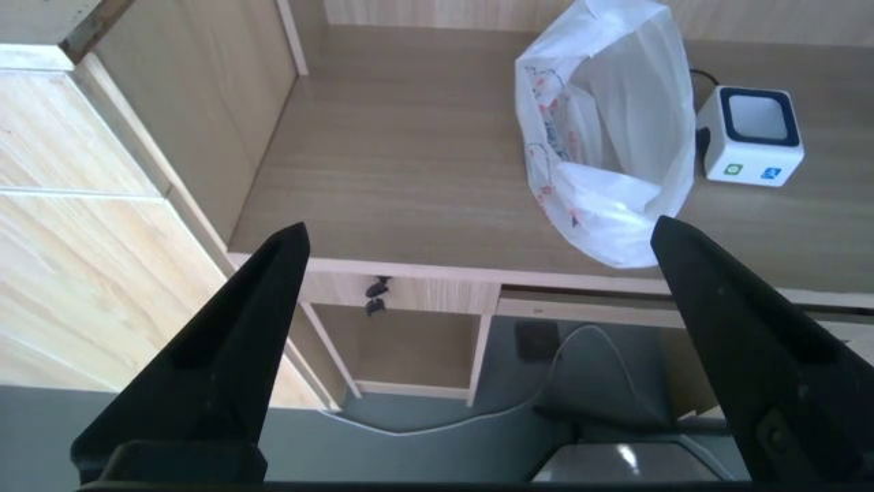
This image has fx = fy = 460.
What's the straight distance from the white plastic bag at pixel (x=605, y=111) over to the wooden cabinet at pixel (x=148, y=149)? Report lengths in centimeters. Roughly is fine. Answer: Around 54 cm.
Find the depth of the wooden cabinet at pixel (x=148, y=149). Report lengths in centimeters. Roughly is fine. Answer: That's 40 cm.
